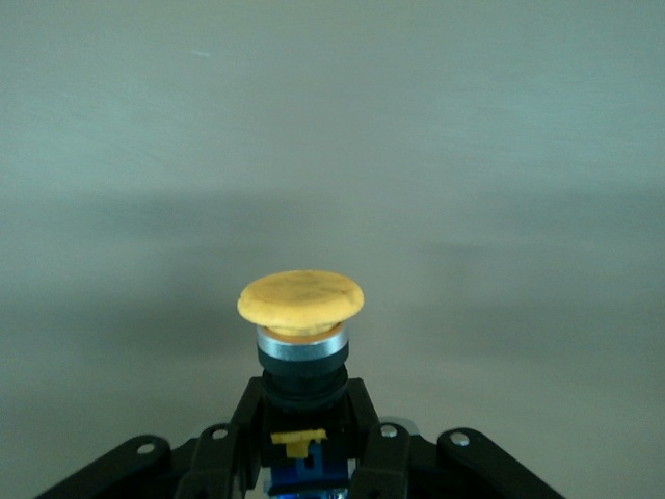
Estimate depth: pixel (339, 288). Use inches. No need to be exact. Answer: 5
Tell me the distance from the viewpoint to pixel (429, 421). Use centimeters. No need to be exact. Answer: 31
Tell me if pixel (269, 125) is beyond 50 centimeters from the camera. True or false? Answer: False.
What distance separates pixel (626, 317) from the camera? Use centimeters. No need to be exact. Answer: 28
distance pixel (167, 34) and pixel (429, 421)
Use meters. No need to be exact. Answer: 0.33
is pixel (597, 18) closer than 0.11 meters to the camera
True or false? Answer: False.
